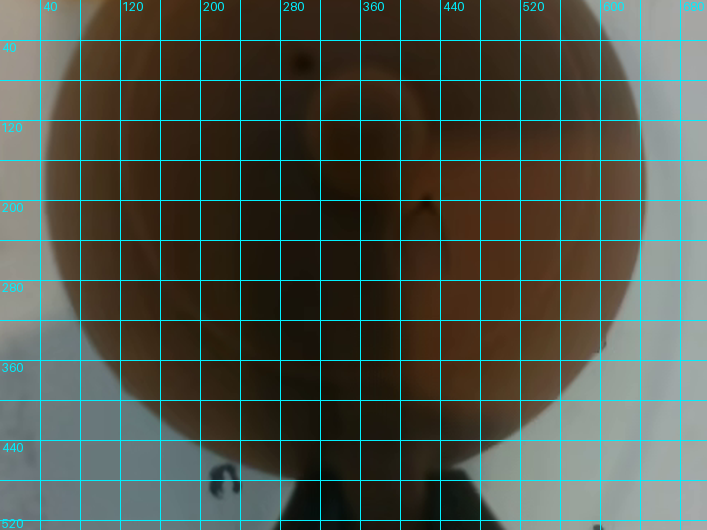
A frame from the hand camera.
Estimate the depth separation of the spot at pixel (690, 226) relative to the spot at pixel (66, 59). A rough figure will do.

14 cm

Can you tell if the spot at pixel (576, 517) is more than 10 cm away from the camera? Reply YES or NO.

YES

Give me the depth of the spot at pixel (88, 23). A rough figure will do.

18 cm

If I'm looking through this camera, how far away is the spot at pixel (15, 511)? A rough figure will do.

19 cm

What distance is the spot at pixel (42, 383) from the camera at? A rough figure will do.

19 cm

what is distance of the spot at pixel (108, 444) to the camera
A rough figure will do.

20 cm

